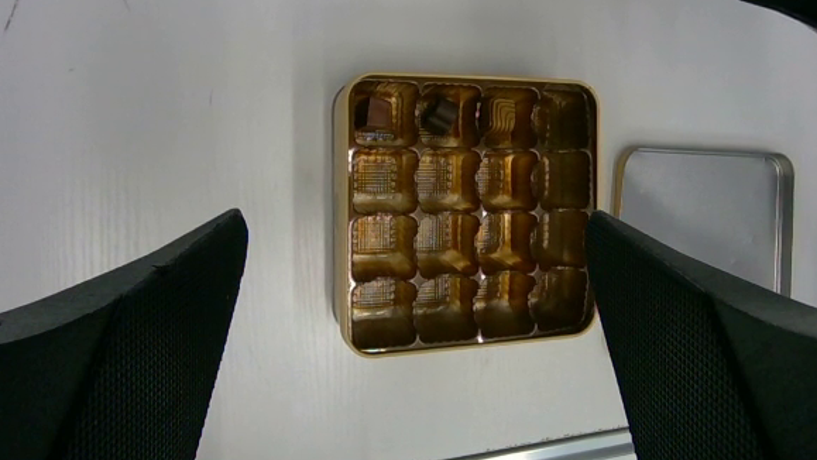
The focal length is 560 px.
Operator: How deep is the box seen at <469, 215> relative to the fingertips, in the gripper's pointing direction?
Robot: Roughly 14.4 cm
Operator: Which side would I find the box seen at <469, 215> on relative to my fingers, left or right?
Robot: Right
